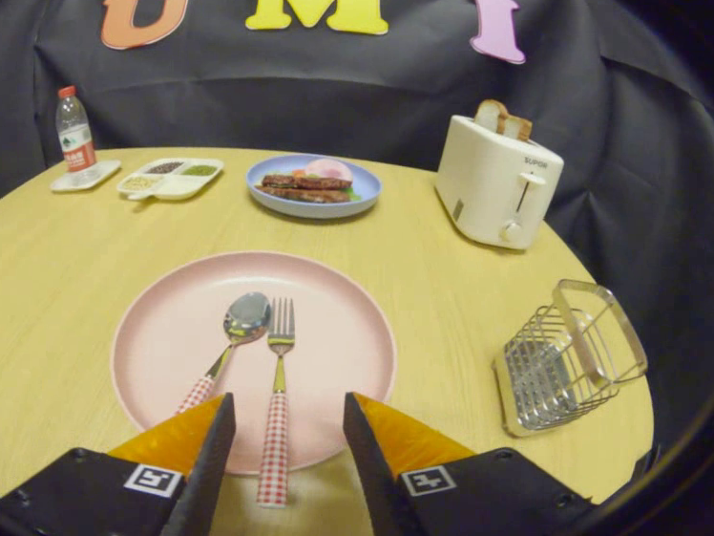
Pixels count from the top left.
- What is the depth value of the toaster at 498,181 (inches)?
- approximately 13.6 in
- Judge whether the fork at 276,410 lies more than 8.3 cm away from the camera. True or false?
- true
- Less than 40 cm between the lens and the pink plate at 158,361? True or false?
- true
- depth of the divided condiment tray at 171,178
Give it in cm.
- approximately 39.7 cm
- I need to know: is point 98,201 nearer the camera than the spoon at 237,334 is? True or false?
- false
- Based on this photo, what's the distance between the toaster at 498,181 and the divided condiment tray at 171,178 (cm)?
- approximately 47.3 cm
